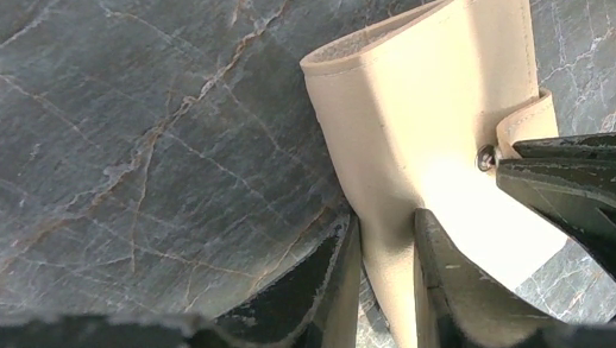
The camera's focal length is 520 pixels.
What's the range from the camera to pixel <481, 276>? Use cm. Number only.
9.0
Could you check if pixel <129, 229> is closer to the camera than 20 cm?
Yes
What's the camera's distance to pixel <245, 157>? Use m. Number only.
0.132
